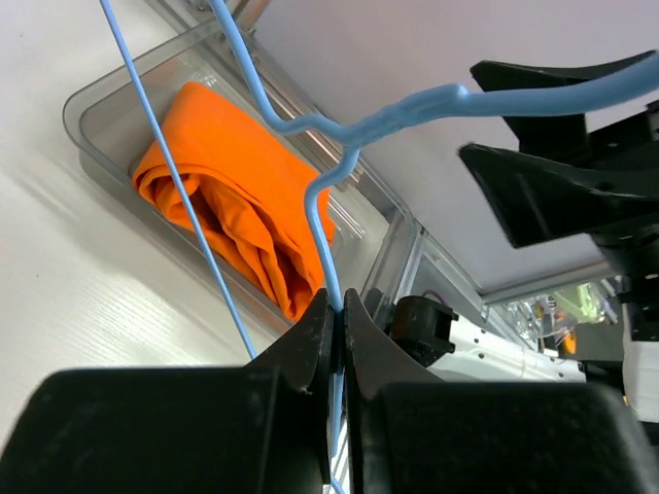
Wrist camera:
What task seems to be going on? The robot seems to be handling a hanger, perhaps to hang up some fabric.
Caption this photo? A robot gripper holds a light blue hanger near a clear bin of folded orange fabric.
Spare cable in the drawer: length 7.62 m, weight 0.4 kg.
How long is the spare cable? 7.62 m
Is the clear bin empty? No, the clear bin has something in it.
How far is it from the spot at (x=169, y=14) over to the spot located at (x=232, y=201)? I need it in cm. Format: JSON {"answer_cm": 38.4}
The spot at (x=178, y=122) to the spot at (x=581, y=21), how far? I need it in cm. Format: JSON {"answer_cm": 49.3}
